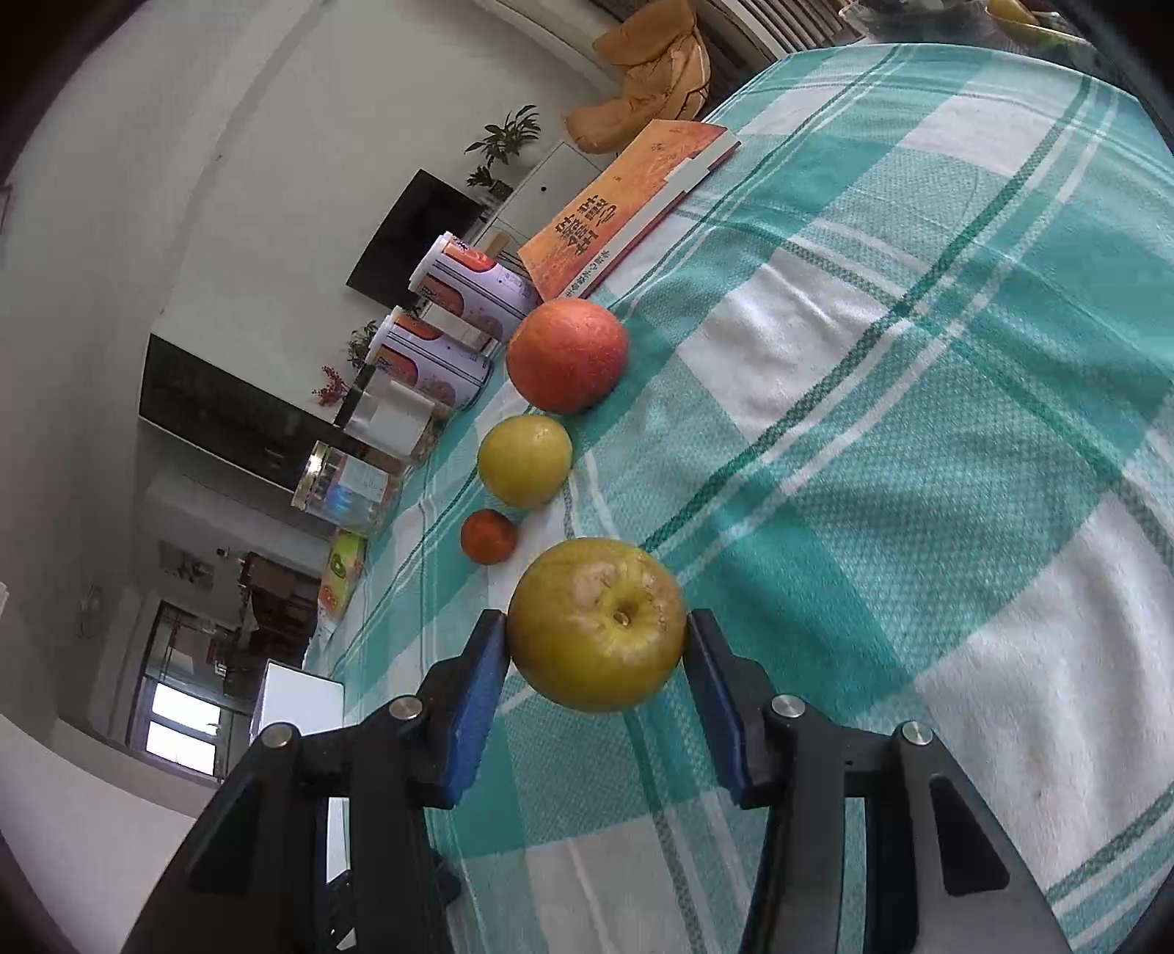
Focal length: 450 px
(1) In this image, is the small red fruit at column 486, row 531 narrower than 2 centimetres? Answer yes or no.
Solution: no
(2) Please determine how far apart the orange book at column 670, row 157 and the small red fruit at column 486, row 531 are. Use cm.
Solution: 30.8
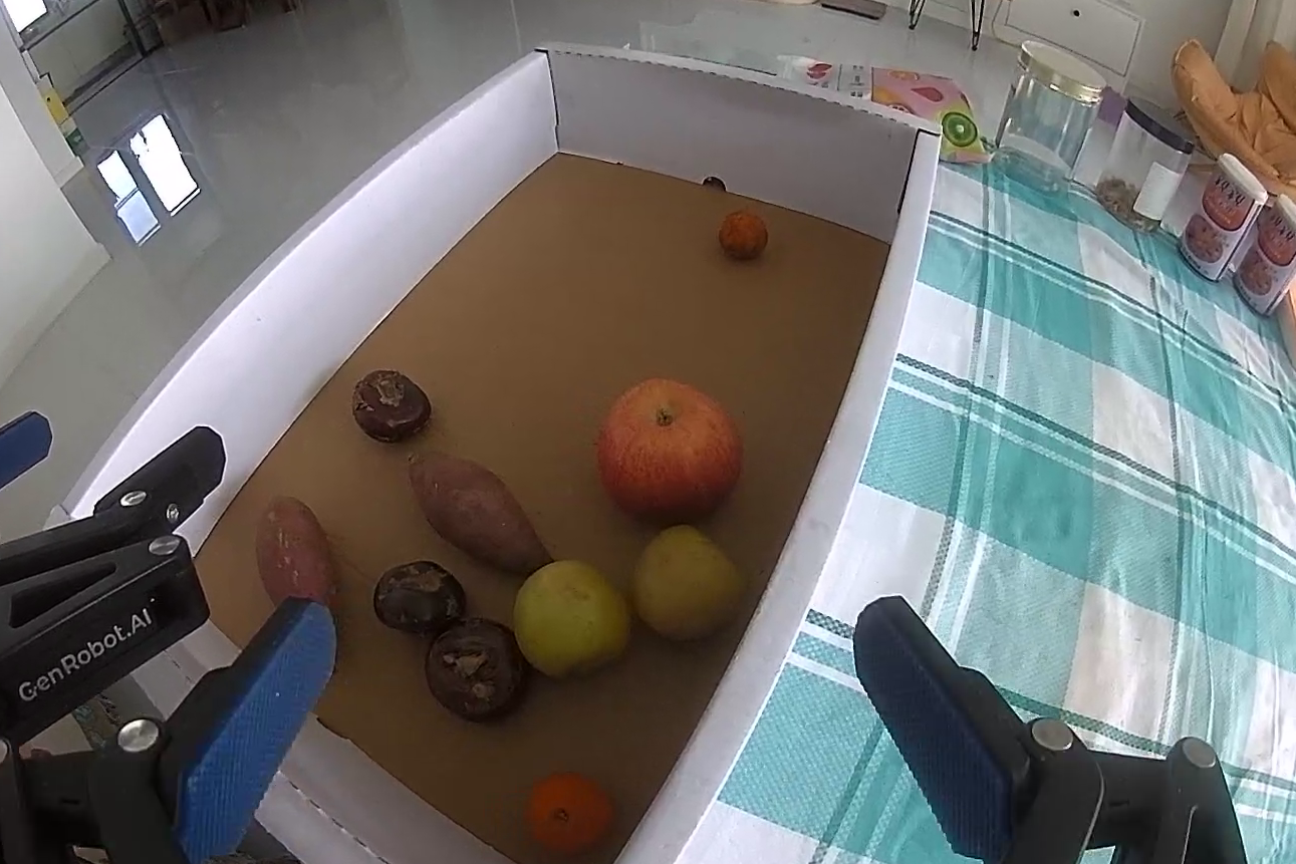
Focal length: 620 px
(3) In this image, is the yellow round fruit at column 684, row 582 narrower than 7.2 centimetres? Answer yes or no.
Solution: yes
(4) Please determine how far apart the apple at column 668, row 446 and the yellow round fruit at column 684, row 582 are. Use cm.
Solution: 5.9
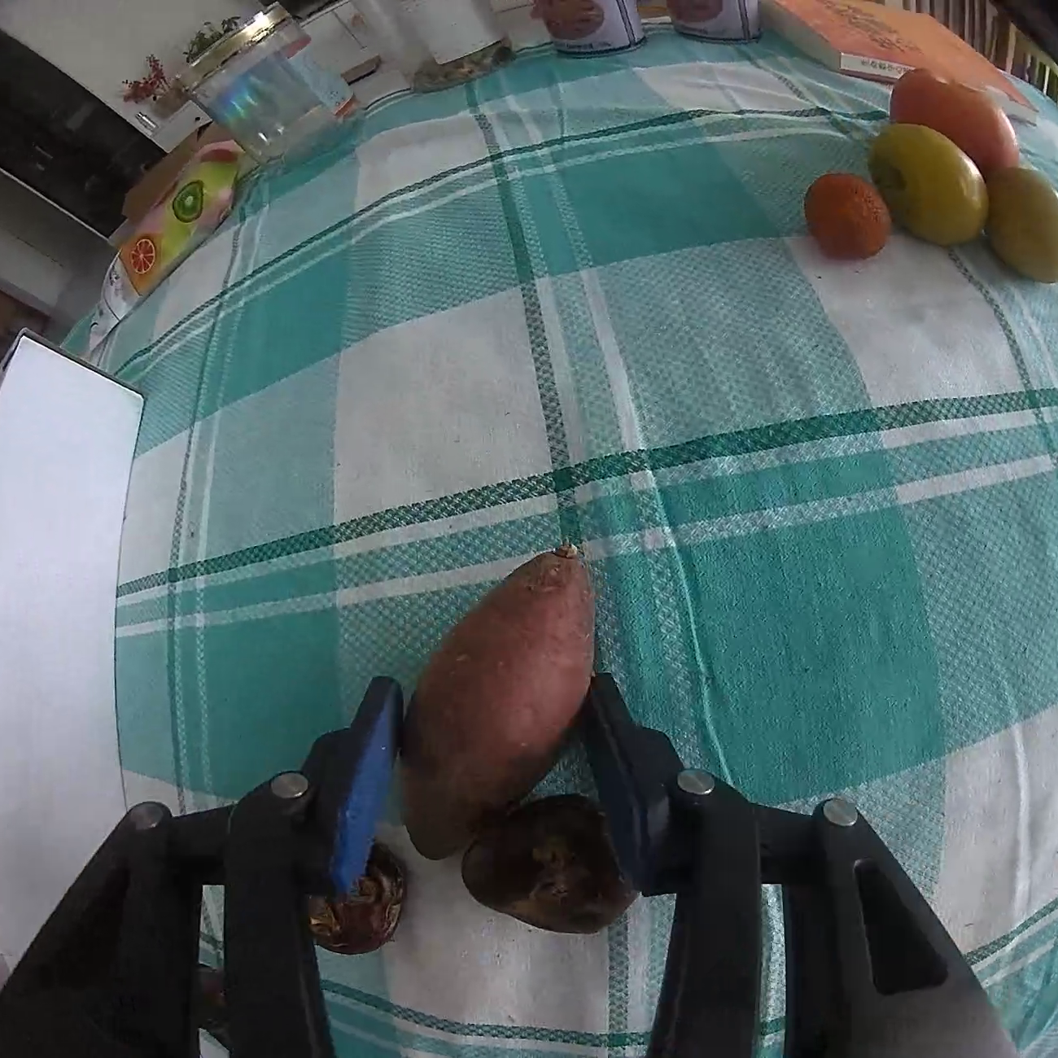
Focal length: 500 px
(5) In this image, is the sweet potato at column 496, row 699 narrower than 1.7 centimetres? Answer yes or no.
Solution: no
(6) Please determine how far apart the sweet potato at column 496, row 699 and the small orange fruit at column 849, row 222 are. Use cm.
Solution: 17.8
